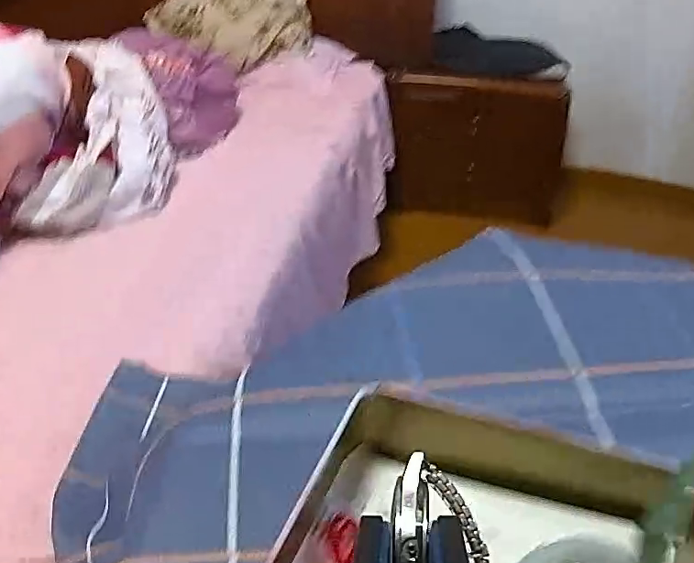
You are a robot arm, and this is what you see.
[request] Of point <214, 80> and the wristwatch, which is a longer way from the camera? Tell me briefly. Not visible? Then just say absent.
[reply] Point <214, 80> is farther.
